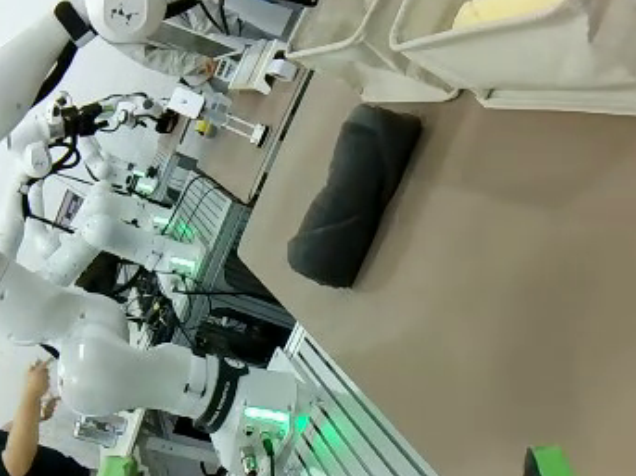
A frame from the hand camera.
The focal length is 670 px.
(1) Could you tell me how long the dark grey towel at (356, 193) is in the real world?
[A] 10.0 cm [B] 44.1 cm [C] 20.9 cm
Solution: [C]
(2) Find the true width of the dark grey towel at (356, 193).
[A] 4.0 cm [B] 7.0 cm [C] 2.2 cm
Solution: [B]
